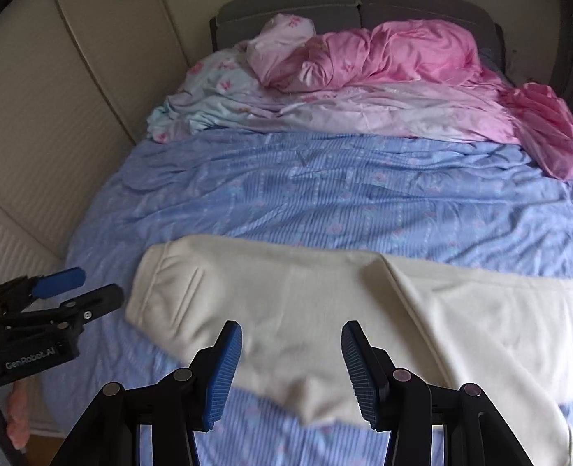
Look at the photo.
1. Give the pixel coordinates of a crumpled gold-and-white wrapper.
No crumpled gold-and-white wrapper in this image
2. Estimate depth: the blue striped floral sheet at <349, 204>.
42.7 centimeters
